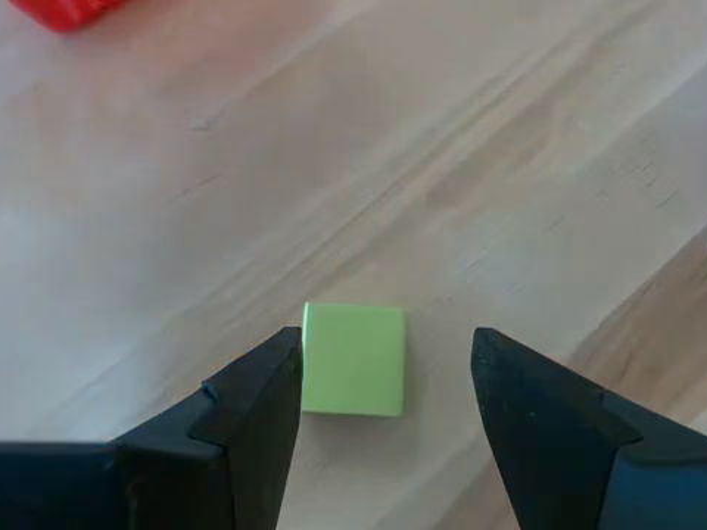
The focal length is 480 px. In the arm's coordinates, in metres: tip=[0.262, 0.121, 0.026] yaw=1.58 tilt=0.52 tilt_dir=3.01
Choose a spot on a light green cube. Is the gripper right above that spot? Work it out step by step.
Light green cube: pixel (352, 358)
Where the gripper would land: (376, 351)
Error right in the picture ~ -0.008 m
Error up in the picture ~ -0.002 m
Picture right, in the arm's axes = (cos(yaw), sin(yaw)) = (cos(1.58), sin(1.58)) = (-0.009, 1.000)
Picture up, in the arm's axes = (-sin(yaw), cos(yaw)) = (-1.000, -0.009)
Move = error right * picture right + error up * picture up = -0.008 * (-0.009, 1.000) + (-0.002) * (-1.000, -0.009) = (0.002, -0.008) m
New position = tip + move = (0.262, 0.121) + (0.002, -0.008) = (0.264, 0.113) m
Distance to move = sqrt(0.002**2 + (-0.008)**2) = 0.008 m
Lined up (within 0.02 m)? 0.008 < 0.02, so yes
